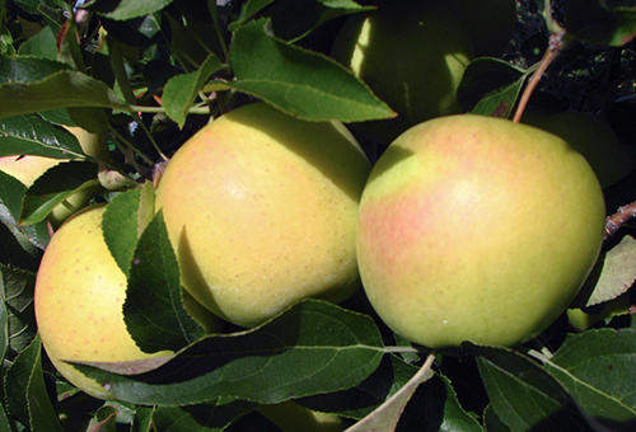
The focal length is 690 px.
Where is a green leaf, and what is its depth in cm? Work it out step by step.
Pixel: (256, 361)
Edge pixels: (75, 366), (380, 341)
Size in the image = sqrt((380 - 75)^2 + (366 - 341)^2) = 306 px
True size: about 9.7 cm
Depth = focal length * true size / size in the image = 690 * 9.7 / 306 = 21.9 cm
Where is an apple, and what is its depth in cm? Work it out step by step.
Pixel: (477, 231)
Edge pixels: (363, 282), (597, 181)
Size in the image = sqrt((597 - 363)^2 + (282 - 181)^2) = 255 px
True size: about 7.4 cm
Depth = focal length * true size / size in the image = 690 * 7.4 / 255 = 20.0 cm
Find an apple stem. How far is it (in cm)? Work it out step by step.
Pixel: (539, 71)
Edge pixels: (513, 121), (564, 31)
Size in the image = sqrt((564 - 513)^2 + (121 - 31)^2) = 103 px
True size: about 3.2 cm
Depth = focal length * true size / size in the image = 690 * 3.2 / 103 = 21.4 cm
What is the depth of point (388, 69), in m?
0.24
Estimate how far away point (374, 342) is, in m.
0.23
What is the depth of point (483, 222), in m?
0.19
